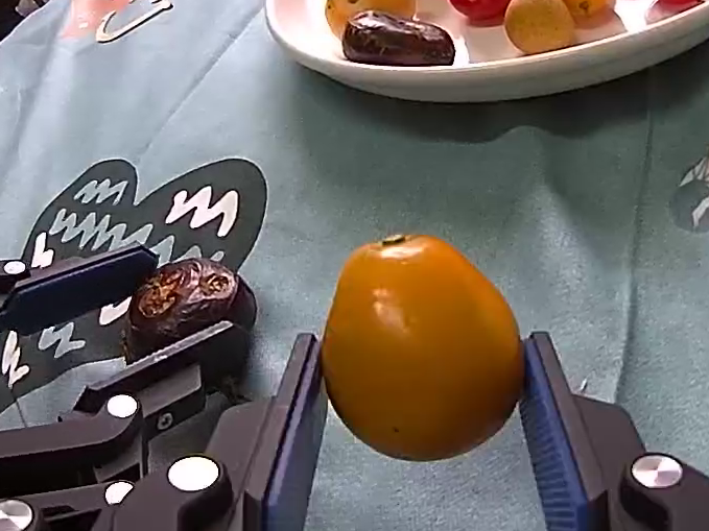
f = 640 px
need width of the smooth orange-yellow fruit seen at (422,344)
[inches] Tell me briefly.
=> Probably around 1.4 inches.
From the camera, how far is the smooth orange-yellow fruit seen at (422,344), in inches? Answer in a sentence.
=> The depth is 4.1 inches.
